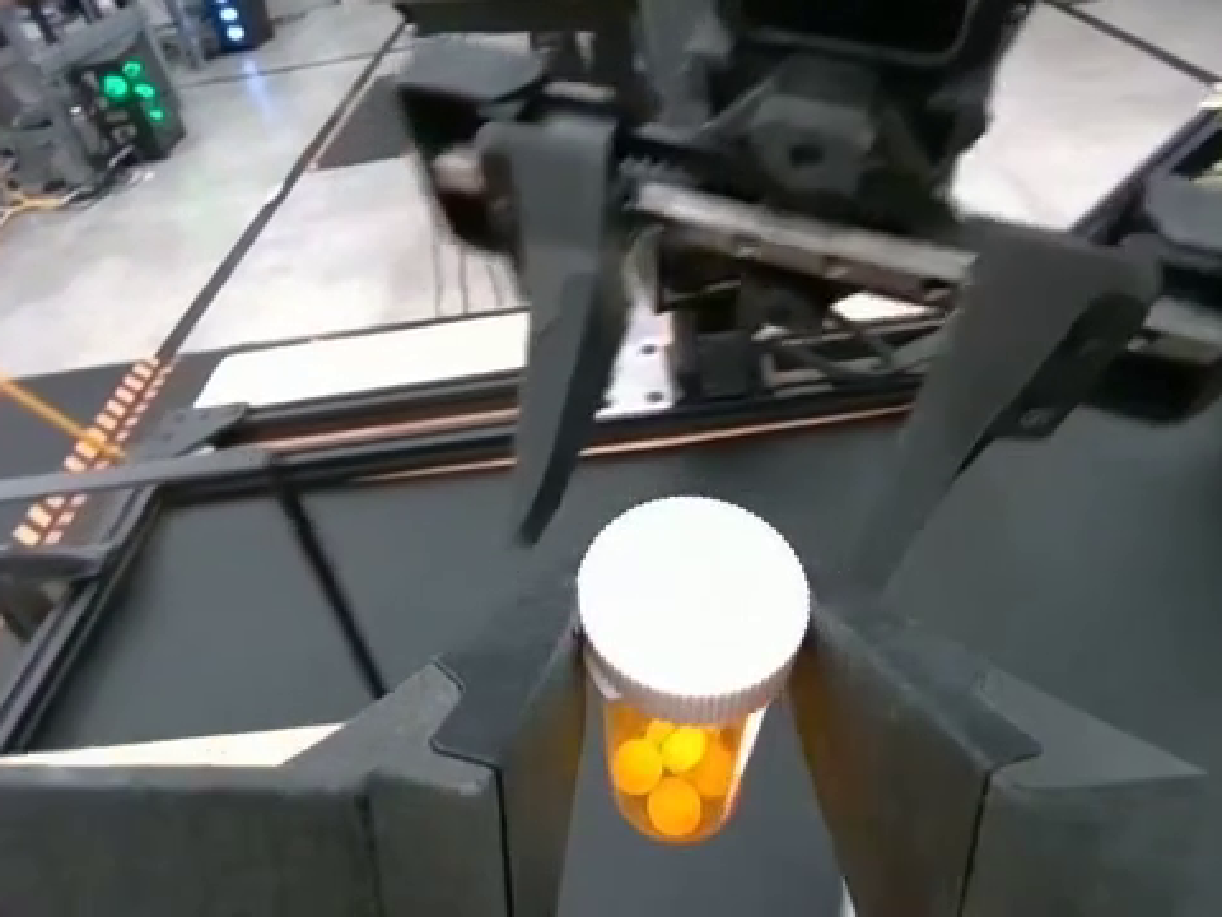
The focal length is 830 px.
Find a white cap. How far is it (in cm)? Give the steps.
Location: (691, 576)
Endpoints: (581, 610), (808, 610)
Apparent size = 808 − 581 = 227 px
Real size ≈ 2.5 cm
Distance from the camera = focal length × real size ÷ apparent size = 830 × 2.5 ÷ 227 = 9.1 cm
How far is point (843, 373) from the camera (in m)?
0.496
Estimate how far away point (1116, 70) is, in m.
3.374
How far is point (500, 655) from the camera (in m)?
0.078
